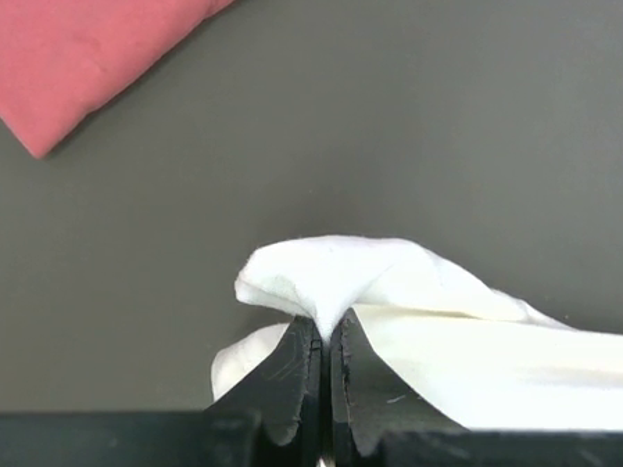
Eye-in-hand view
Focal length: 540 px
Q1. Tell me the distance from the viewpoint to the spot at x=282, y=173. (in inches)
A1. About 11.2 inches.

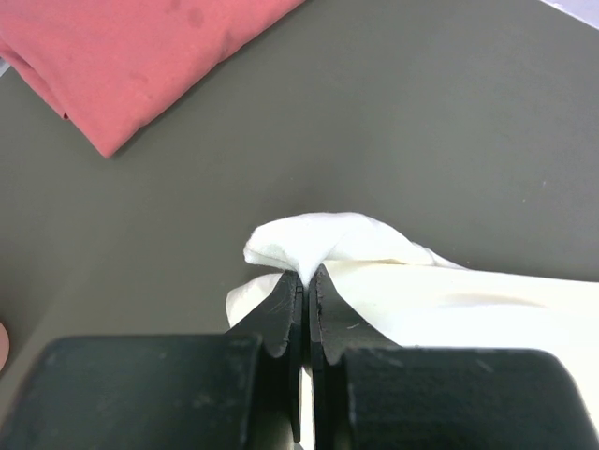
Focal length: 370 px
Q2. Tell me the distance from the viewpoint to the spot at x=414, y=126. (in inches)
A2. About 11.7 inches.

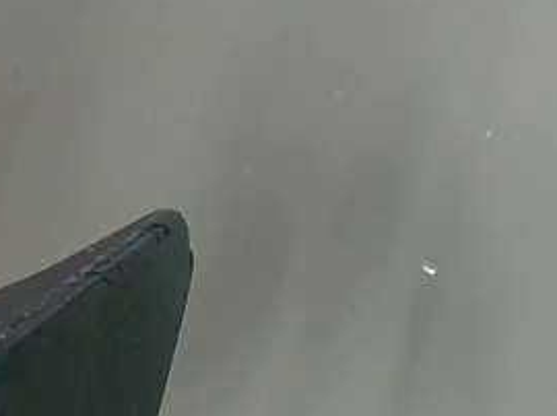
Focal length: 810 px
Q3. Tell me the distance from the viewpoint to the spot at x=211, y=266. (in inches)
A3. About 10.5 inches.

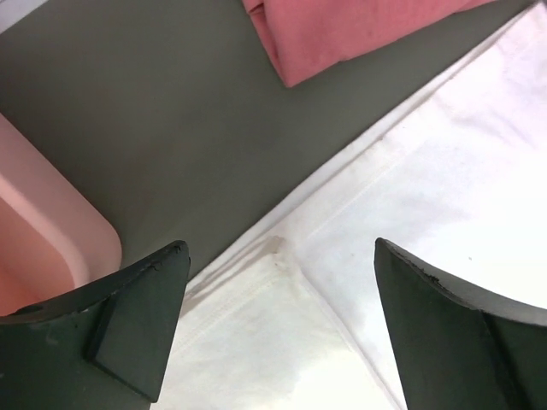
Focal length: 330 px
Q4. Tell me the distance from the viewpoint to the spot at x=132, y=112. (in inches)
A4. About 7.4 inches.

